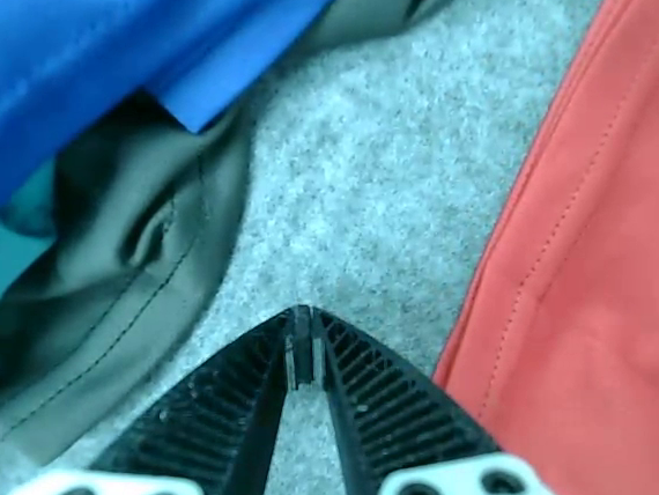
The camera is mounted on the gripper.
Answer this for the image: the blue shirt at column 89, row 45 closer to the camera than the red shirt at column 599, row 264?
Answer:
Yes.
Answer this for the image: the crumpled olive shirt at column 113, row 275 closer to the camera than the spot at column 165, row 407?
Answer:
No.
Answer this for the image: the grey table covering at column 357, row 183 closer to the camera than the spot at column 402, row 422?
Answer:
No.
Using depth, how far is the red shirt at column 599, row 264 from the grey table covering at column 357, row 183?
Answer:
Just about 66 millimetres.
